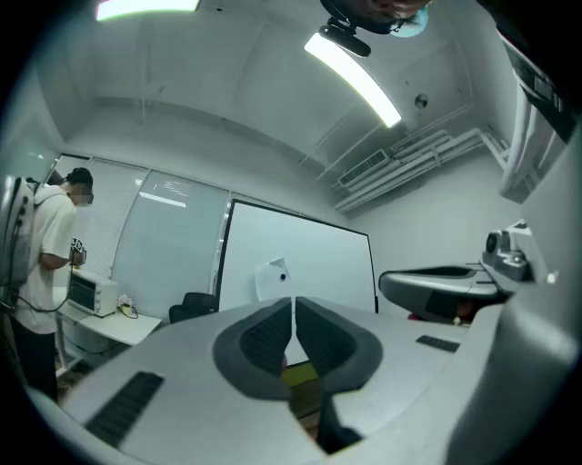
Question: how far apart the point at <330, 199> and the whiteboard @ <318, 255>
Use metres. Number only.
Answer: 2.17

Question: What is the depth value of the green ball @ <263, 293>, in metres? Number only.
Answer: Green ball not found.

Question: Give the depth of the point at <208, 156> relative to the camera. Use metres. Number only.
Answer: 1.57

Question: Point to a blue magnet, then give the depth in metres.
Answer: Can't see any blue magnet.

